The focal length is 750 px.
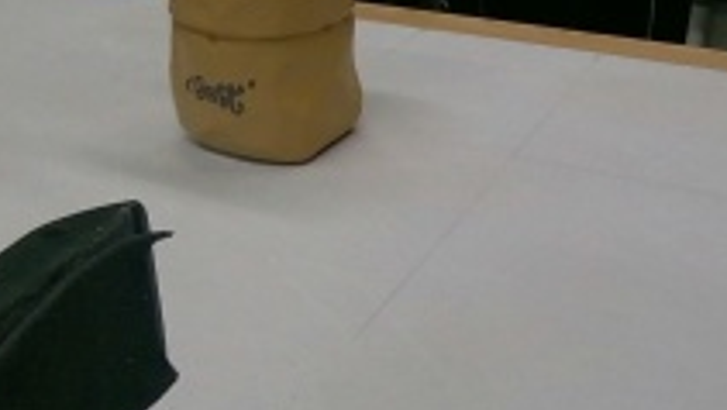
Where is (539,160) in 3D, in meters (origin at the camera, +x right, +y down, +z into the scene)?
(0.079, -0.020, 0.327)

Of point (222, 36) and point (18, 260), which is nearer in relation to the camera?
point (18, 260)

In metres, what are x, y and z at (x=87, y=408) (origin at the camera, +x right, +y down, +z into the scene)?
(-0.027, 0.020, 0.078)

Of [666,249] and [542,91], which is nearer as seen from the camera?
[666,249]

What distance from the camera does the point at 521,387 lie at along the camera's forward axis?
20.9 centimetres

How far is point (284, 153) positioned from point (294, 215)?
1.63 inches

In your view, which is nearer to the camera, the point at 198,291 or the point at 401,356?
the point at 401,356

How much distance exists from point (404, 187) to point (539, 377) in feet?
0.40

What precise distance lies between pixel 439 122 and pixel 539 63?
103 mm

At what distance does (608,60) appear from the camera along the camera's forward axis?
43.2cm

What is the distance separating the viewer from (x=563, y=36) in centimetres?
52.0

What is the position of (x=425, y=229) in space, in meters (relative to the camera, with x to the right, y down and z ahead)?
(0.024, 0.009, 0.285)

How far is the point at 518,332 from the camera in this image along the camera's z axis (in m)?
0.23

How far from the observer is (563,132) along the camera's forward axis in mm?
349

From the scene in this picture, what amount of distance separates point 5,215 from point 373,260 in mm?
151

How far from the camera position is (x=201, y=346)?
0.24 metres

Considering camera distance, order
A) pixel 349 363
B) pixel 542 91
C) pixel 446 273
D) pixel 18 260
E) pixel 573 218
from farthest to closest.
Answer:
pixel 542 91
pixel 573 218
pixel 446 273
pixel 349 363
pixel 18 260

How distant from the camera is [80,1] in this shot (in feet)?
1.90

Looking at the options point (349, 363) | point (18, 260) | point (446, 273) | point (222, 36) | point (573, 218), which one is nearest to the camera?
point (18, 260)

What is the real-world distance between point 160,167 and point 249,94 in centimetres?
5.6

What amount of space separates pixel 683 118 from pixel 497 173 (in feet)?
0.37

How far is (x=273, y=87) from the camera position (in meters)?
0.32

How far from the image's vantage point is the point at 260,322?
24.4 centimetres
